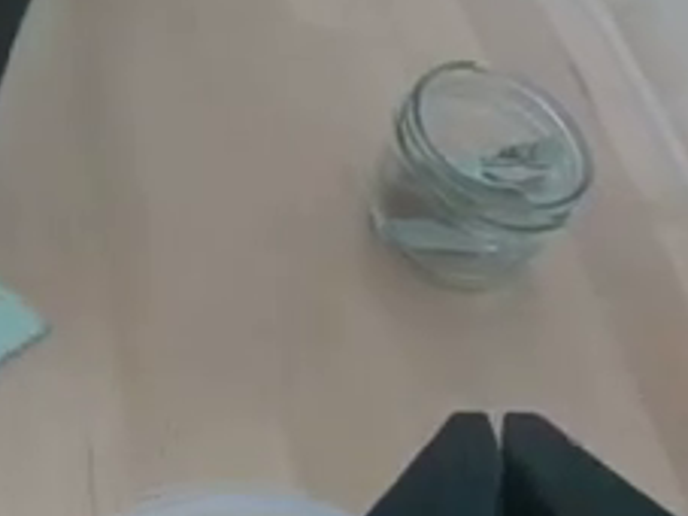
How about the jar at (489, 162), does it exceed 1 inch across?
yes
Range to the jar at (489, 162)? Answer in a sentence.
The distance between the lens and the jar at (489, 162) is 13.6 inches.
